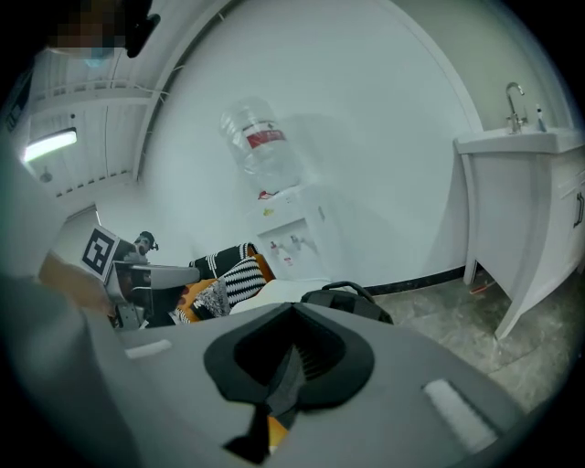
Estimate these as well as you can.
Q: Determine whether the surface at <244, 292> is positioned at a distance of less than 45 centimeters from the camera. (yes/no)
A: no
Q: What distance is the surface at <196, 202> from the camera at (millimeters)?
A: 1196 millimeters
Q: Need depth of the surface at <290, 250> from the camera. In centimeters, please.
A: 58.2 centimeters
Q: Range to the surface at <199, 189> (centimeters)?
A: 110.7 centimeters
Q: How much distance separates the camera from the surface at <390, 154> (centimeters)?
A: 50.2 centimeters
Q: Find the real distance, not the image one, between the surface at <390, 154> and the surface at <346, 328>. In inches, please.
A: 28.8 inches
